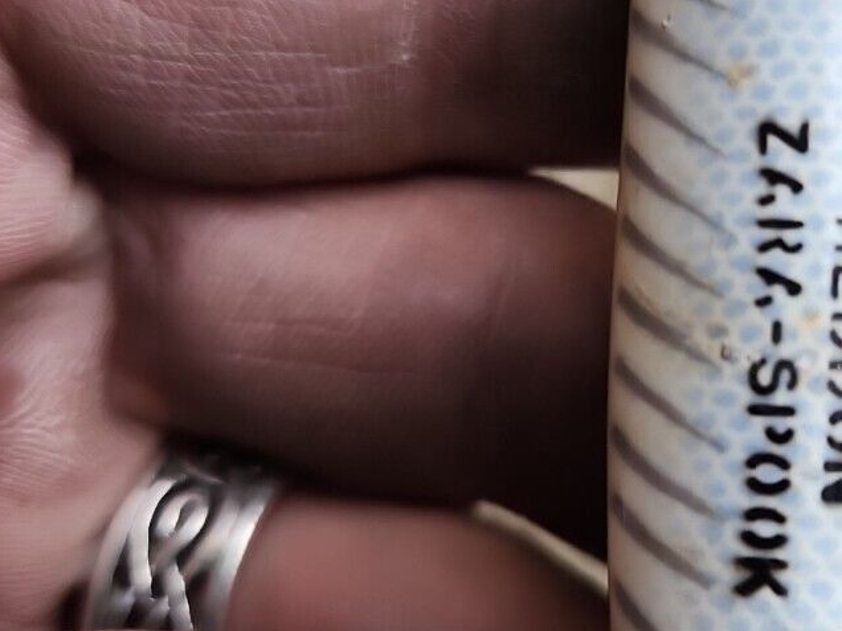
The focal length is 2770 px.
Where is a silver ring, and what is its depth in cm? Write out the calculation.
Location: (178, 545)
Edges: (102, 629), (252, 463)
Span in the image = sqrt((252 - 102)^2 + (629 - 463)^2) = 224 px
Physical span ≈ 1.5 cm
Distance from the camera = focal length * physical span / span in the image = 2770 * 1.5 / 224 = 18.5 cm
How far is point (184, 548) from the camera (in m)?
0.188
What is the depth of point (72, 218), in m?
0.183
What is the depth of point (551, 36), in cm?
17.6
